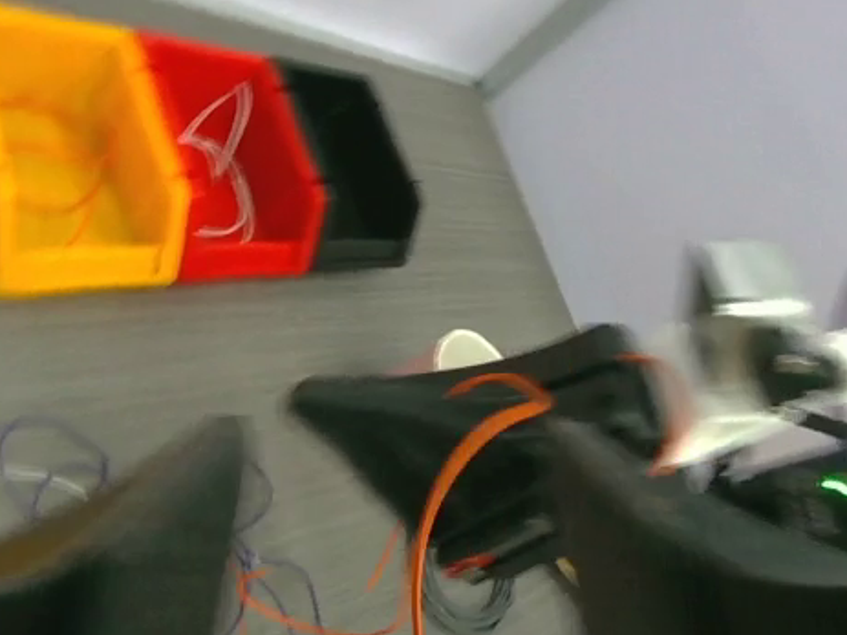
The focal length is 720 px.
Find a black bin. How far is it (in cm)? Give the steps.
Position in the image: (372, 196)
Edge pixels: (336, 70), (371, 267)
Size in the image = sqrt((371 - 336)^2 + (267 - 70)^2) = 200 px
Actual size ≈ 18.3 cm
Distance = focal length * actual size / size in the image = 720 * 18.3 / 200 = 65.9 cm
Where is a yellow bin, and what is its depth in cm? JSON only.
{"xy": [42, 97], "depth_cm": 51.9}
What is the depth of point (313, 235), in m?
0.580
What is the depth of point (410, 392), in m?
0.261
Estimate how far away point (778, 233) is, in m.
0.772
